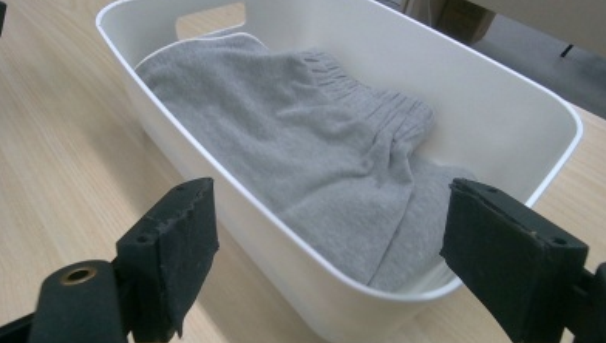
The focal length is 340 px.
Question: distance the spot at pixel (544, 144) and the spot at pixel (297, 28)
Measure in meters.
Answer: Roughly 0.241 m

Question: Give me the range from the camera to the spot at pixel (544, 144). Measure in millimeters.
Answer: Roughly 216 mm

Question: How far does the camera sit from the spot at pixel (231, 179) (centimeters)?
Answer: Roughly 14.0 cm

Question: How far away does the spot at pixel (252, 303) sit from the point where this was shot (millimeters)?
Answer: Roughly 201 mm

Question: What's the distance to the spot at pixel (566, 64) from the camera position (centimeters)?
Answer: Roughly 196.5 cm

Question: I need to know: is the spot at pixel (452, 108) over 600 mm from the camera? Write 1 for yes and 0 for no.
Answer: 0

